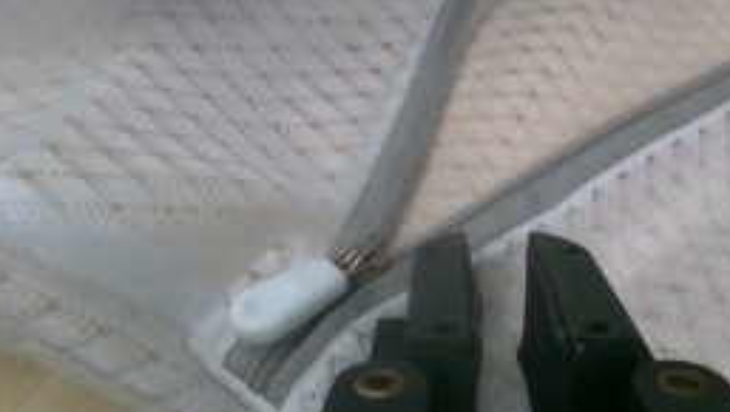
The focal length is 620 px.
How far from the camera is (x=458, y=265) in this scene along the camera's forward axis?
0.306ft

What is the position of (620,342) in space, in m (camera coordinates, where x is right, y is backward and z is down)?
(0.031, -0.071, 0.017)

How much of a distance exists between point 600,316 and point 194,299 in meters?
0.074

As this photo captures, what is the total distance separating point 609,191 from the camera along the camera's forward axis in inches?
5.26

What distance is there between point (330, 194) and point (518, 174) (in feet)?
0.135

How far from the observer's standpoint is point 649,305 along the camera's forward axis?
129 mm

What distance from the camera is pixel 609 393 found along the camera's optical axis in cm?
7.2

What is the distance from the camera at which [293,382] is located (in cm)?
11.0

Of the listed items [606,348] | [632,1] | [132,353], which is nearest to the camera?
[606,348]

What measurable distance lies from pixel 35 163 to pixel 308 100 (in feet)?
0.180

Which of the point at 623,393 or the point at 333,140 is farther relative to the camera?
the point at 333,140

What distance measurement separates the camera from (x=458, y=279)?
8.9cm

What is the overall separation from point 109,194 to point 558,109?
9.7 cm

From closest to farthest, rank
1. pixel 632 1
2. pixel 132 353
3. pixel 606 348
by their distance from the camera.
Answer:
pixel 606 348 < pixel 132 353 < pixel 632 1

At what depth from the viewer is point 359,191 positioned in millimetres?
132

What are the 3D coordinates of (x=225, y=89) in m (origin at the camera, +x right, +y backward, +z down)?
(-0.030, -0.141, -0.025)

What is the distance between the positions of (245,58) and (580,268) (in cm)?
9.1

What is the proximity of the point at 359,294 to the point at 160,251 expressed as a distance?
0.036 metres

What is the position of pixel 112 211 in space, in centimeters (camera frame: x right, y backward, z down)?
(-4.2, -11.0, 0.1)

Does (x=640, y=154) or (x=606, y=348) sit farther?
(x=640, y=154)

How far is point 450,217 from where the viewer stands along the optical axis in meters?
0.129

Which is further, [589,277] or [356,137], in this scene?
[356,137]

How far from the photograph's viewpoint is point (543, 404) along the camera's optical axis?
0.082 meters
